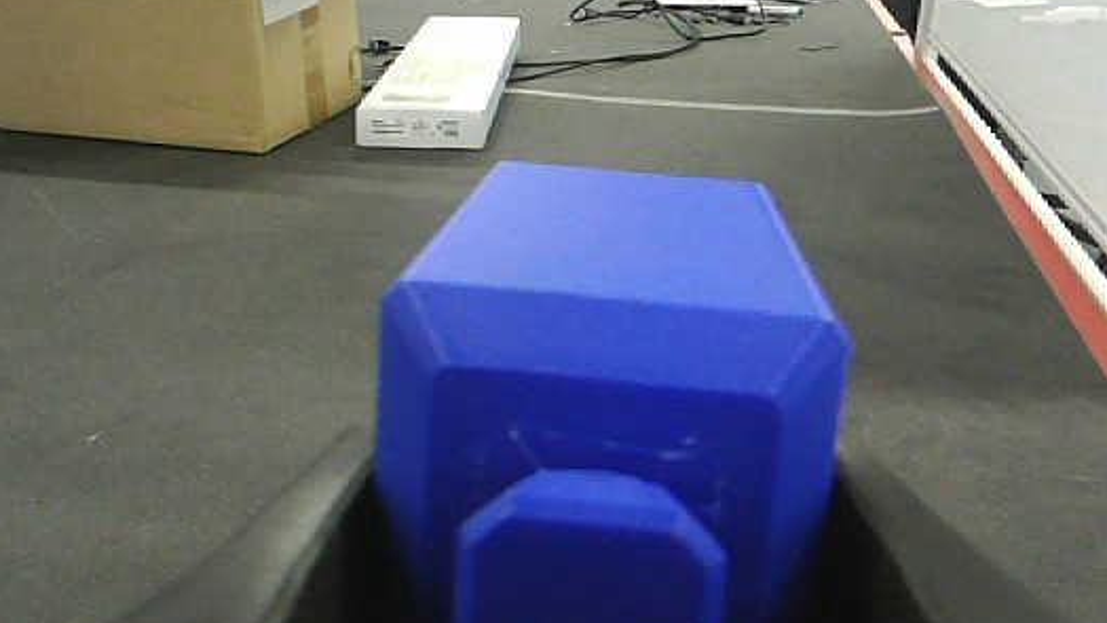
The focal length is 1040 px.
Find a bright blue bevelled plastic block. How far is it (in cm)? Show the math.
Pixel: (615, 385)
Edges: (379, 434), (836, 472)
Size in the image = sqrt((836 - 379)^2 + (472 - 434)^2) = 459 px
Actual size: about 4.5 cm
Distance from the camera = focal length * actual size / size in the image = 1040 * 4.5 / 459 = 10.2 cm
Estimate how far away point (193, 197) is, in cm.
97.4
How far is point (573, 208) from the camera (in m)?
0.135
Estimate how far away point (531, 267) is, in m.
0.107
